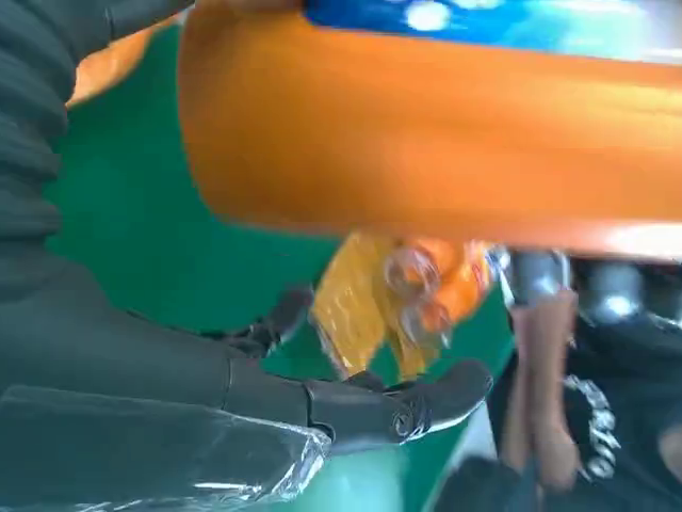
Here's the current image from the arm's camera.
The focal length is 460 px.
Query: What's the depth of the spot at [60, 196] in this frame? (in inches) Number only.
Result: 11.5
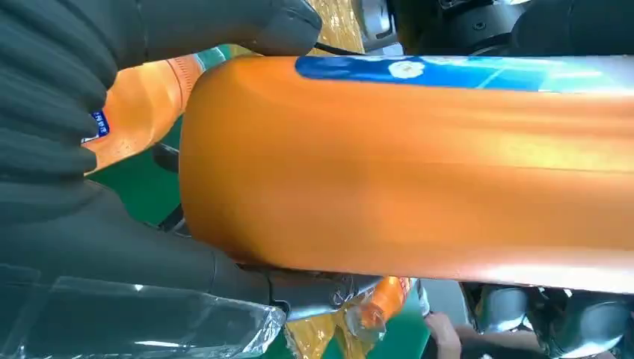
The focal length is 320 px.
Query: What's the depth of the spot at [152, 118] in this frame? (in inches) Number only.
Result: 9.1
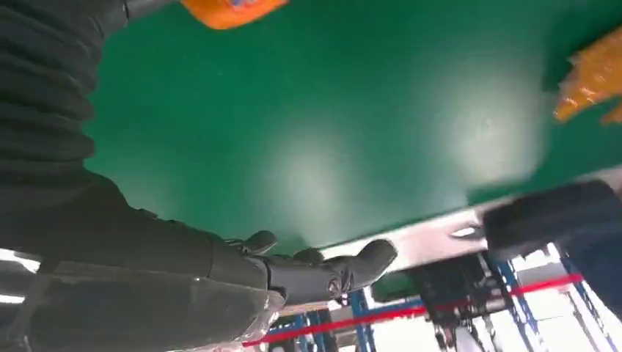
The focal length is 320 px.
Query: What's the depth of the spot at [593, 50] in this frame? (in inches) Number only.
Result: 13.5
